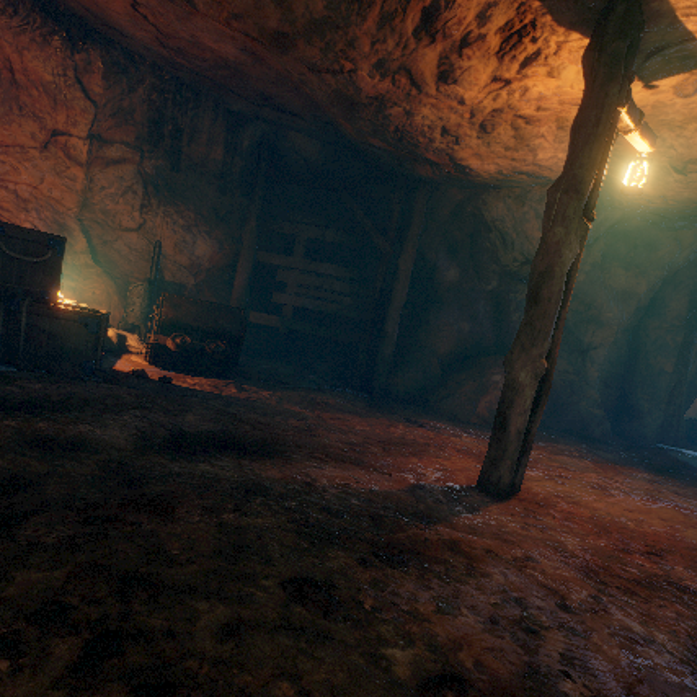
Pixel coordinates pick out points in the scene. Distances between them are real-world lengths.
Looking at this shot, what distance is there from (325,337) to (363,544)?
857 cm

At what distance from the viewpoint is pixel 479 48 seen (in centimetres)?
637

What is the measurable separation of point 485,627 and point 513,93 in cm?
673

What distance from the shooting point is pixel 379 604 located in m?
2.40

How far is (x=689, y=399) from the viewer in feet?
52.8

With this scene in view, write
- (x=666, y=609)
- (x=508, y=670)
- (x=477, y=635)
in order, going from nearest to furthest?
(x=508, y=670), (x=477, y=635), (x=666, y=609)

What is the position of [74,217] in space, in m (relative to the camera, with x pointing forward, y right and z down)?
(10.95, -5.74, -2.68)

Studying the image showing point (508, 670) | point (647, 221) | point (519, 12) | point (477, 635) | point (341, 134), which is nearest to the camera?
point (508, 670)

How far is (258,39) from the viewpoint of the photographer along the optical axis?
6514 mm

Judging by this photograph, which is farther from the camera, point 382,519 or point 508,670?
point 382,519

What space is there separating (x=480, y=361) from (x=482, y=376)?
613 mm

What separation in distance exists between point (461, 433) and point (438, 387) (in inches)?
110

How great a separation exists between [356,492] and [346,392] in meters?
5.52

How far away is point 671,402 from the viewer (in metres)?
13.9

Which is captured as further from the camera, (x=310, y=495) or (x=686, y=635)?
(x=310, y=495)

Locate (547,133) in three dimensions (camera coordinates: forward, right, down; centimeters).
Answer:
(822, 293, -315)

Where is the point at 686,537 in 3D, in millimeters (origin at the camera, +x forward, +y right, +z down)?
(5040, 3254, 1848)

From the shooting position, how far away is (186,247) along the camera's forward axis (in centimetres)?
1188

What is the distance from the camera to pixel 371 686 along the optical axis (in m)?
1.87

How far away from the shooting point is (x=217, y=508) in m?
3.02

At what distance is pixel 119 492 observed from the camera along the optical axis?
3252 millimetres

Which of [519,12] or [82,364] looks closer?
[519,12]

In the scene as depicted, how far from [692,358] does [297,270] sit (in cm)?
1102
